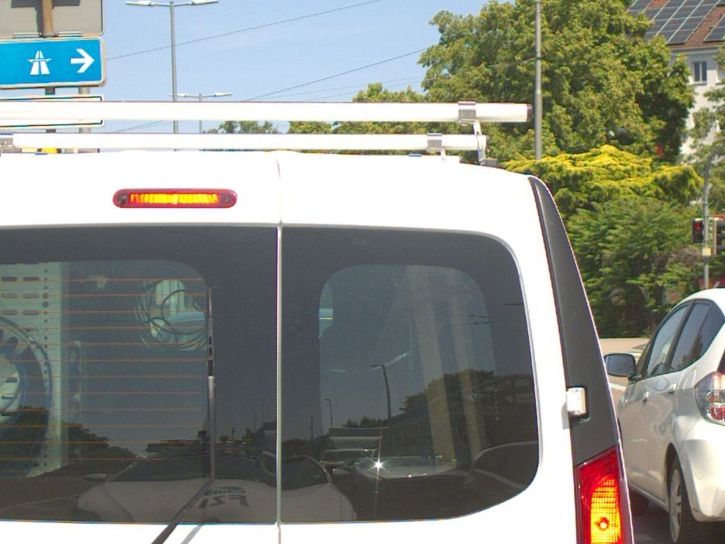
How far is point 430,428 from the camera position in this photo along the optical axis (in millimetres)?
4952

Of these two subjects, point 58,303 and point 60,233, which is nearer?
point 60,233

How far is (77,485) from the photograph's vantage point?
15.8ft

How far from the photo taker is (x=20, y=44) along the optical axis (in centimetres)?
2624

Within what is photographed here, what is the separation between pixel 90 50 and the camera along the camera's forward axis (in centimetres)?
2622

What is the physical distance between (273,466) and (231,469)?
10 cm

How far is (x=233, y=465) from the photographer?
4.37 meters

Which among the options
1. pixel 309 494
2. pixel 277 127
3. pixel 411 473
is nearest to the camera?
pixel 309 494

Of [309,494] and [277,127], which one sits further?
[277,127]

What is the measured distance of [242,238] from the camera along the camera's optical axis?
444cm

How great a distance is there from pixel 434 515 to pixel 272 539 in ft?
1.01

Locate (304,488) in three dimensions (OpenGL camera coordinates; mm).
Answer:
(-106, -389, -4360)

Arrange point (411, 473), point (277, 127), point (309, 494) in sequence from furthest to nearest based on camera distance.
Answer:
point (411, 473) → point (277, 127) → point (309, 494)

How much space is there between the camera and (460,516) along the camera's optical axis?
447 centimetres

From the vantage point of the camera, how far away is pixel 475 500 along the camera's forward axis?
469cm

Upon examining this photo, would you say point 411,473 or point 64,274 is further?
point 411,473

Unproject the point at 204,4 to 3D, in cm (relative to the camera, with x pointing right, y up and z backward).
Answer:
(-397, 665, -6044)

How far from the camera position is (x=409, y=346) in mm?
4912

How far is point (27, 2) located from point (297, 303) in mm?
22410

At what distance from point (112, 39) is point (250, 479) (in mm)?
22441

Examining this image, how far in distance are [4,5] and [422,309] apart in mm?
22162

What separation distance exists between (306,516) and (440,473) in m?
0.54

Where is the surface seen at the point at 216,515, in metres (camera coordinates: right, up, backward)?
(-0.26, -0.43, -4.29)
